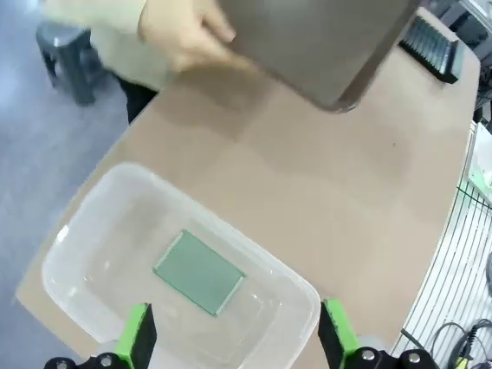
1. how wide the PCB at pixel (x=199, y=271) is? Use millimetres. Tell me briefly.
The PCB at pixel (x=199, y=271) measures 81 millimetres across.
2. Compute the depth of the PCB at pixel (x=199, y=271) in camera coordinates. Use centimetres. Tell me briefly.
The distance from the camera to the PCB at pixel (x=199, y=271) is 46.2 centimetres.
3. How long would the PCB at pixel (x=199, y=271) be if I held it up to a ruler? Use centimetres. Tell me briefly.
The object referred to as the PCB at pixel (x=199, y=271) is roughly 11.6 centimetres long.
